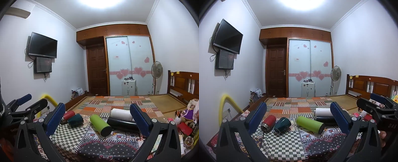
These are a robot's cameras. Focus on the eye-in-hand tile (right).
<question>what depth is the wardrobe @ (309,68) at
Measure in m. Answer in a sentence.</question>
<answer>That's 2.38 m.</answer>
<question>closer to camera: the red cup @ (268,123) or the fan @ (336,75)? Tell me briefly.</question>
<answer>The red cup, it seems.</answer>
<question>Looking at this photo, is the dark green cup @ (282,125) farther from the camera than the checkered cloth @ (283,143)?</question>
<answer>yes</answer>
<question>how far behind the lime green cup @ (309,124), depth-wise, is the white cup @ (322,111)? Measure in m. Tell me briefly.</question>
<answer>0.10 m farther.</answer>
